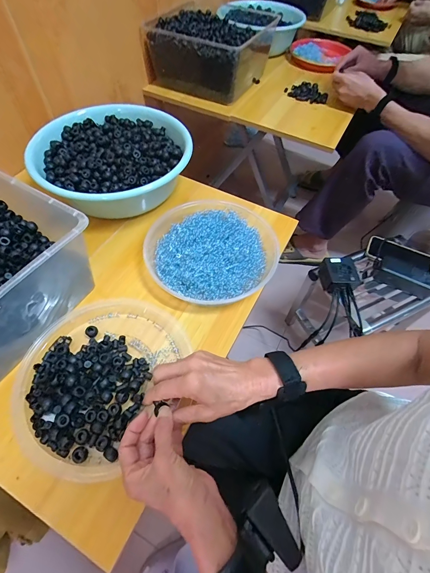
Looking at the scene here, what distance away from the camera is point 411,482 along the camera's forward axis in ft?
0.661

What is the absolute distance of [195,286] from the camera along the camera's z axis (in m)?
0.480

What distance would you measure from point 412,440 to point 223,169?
1321 millimetres

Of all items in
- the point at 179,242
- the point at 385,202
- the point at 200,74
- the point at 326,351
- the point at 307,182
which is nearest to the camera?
the point at 326,351

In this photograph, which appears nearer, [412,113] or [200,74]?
[412,113]

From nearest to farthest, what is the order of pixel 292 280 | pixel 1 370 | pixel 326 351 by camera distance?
pixel 326 351
pixel 1 370
pixel 292 280

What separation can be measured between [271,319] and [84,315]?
2.229ft

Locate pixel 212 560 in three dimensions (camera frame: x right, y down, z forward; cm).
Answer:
(-0.2, 23.0, 24.7)

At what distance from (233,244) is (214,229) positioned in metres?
0.049

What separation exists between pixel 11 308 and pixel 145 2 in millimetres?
858

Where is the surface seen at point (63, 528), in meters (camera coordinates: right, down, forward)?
(-0.167, 0.266, 0.323)

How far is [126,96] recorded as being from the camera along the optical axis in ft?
2.803

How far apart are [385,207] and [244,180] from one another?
52.7 centimetres

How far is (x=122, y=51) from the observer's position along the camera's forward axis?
0.763 metres

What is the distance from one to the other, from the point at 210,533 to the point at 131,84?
1020 millimetres

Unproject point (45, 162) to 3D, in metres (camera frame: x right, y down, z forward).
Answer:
(-0.323, -0.237, 0.560)

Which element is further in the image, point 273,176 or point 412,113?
point 273,176

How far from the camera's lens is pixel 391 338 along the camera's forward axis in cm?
33.9

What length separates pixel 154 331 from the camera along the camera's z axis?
456 millimetres

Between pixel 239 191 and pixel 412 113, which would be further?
pixel 239 191

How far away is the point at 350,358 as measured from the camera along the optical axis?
33.8cm

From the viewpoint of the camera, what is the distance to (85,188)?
0.513 meters

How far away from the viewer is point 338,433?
1.148 ft
